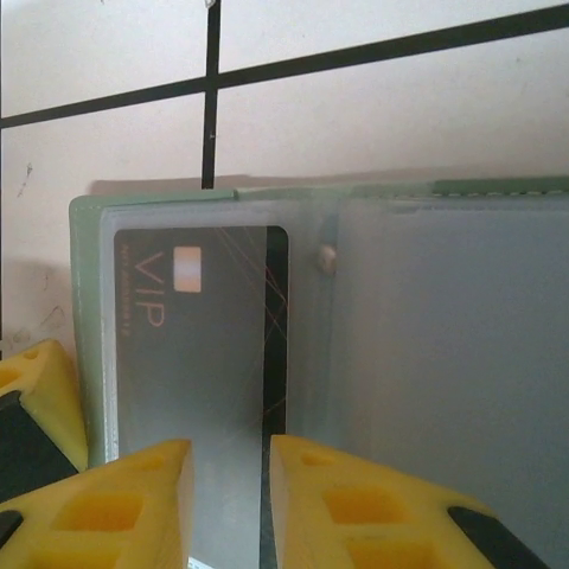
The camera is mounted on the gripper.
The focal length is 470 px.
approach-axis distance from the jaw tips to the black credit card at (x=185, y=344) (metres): 0.03
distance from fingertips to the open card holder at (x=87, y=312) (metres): 0.07
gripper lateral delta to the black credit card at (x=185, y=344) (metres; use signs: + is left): 0.01
